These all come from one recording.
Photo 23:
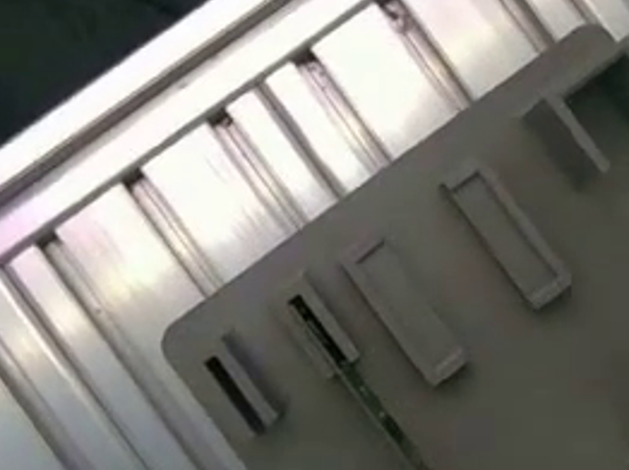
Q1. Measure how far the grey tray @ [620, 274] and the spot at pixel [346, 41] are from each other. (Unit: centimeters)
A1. about 13.7 centimetres

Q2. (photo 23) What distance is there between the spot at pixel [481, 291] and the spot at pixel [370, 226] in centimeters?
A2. about 4.8 centimetres

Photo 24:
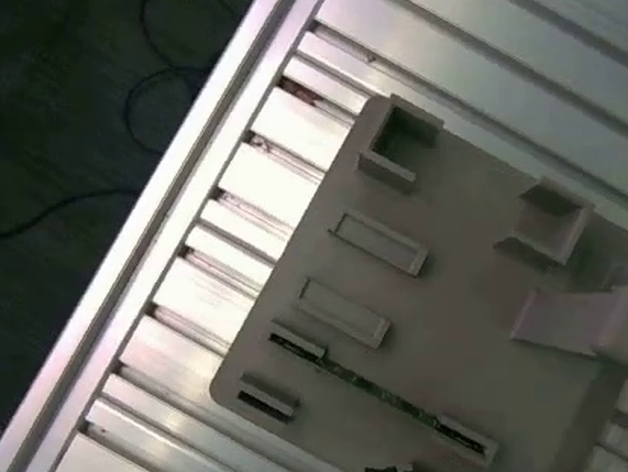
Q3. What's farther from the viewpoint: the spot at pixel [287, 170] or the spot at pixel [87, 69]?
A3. the spot at pixel [87, 69]

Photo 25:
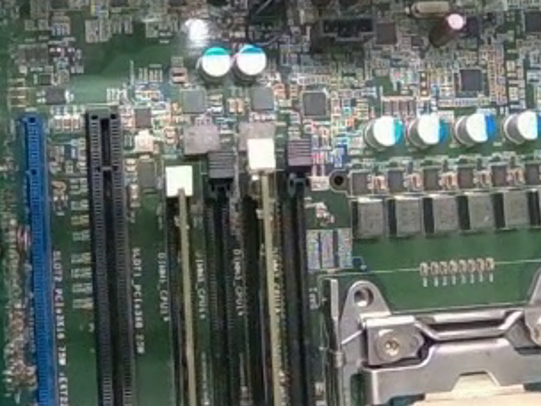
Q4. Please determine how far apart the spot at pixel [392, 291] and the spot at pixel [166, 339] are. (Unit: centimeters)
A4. about 6.3 centimetres

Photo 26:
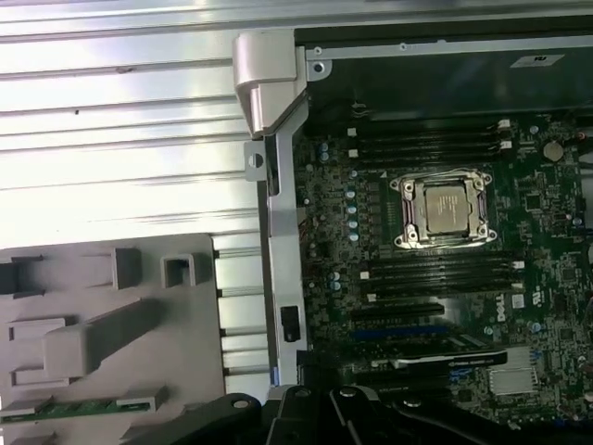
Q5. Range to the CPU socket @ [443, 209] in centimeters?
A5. about 35.3 centimetres

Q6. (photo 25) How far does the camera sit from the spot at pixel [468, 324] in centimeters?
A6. about 19.7 centimetres

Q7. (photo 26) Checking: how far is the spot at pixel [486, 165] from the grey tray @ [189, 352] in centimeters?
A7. about 34.8 centimetres

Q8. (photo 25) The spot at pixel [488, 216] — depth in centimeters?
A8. about 19.6 centimetres

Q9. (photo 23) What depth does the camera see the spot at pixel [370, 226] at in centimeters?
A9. about 35.5 centimetres

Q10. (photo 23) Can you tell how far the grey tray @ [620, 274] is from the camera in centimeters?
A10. about 35.2 centimetres

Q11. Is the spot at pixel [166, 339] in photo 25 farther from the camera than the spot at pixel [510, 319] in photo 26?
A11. no

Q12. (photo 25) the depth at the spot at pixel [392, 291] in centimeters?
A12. about 19.8 centimetres

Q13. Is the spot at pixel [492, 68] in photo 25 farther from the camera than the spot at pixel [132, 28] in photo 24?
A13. no

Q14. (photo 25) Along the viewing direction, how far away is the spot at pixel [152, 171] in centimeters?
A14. about 18.7 centimetres

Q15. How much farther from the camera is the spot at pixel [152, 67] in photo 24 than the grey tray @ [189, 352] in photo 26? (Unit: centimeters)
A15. 88.0 centimetres

